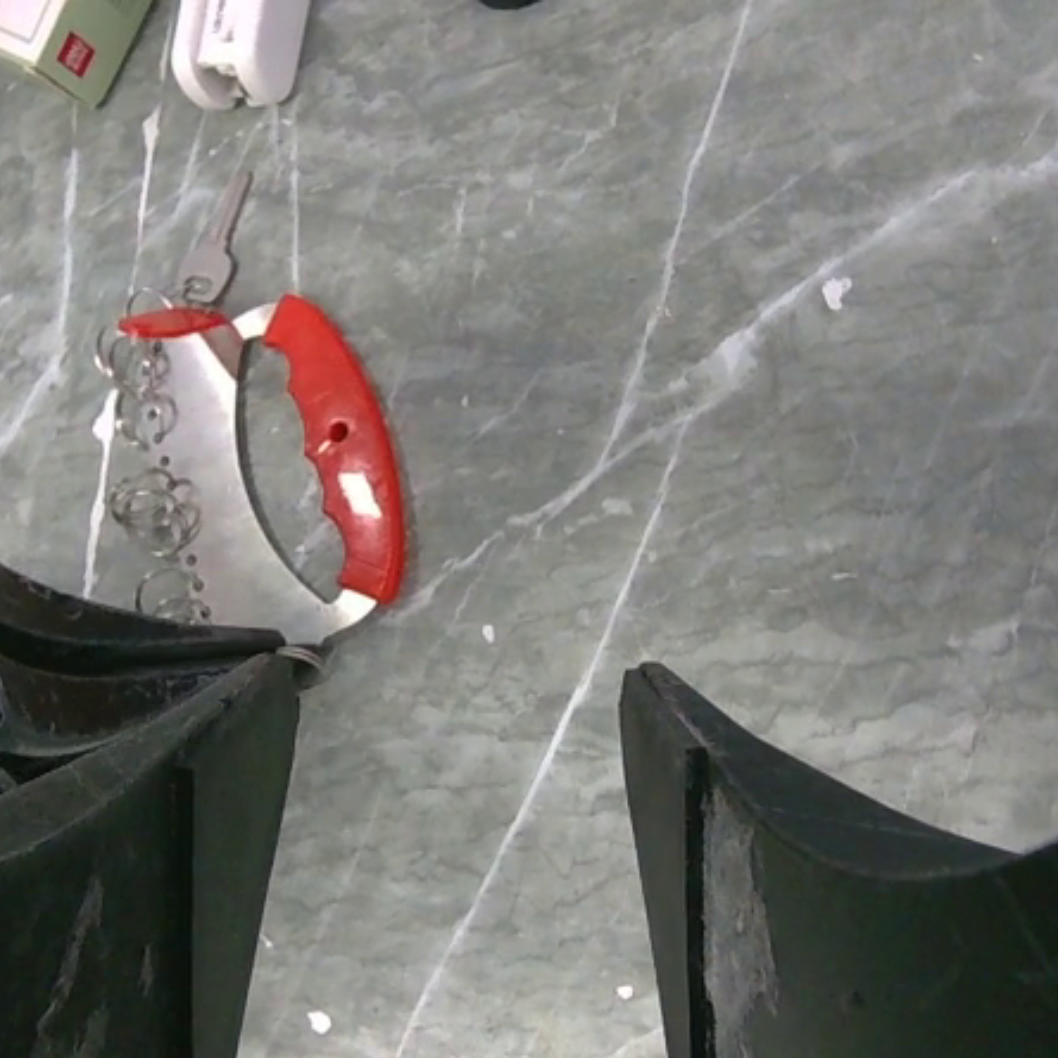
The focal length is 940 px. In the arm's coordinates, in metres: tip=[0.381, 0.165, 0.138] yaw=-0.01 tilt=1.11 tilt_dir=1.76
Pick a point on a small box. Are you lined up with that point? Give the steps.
Small box: pixel (65, 41)
Going straight down, the gripper lands at: (653, 699)
Error right in the picture ≈ -0.213 m
Error up in the picture ≈ 0.253 m
Picture right, in the arm's axes = (cos(yaw), sin(yaw)) = (cos(-0.01), sin(-0.01)) = (1.000, -0.010)
Picture up, in the arm's axes = (-sin(yaw), cos(yaw)) = (0.010, 1.000)
Move = error right × picture right + error up × picture up = -0.213 × (1.000, -0.010) + 0.253 × (0.010, 1.000) = (-0.210, 0.255) m
New position = tip + move = (0.381, 0.165) + (-0.210, 0.255) = (0.171, 0.420) m
Distance to move = √((-0.210)² + 0.255²) = 0.330 m
Lined up (within 0.02 m)? 0.330 ≥ 0.02, so no
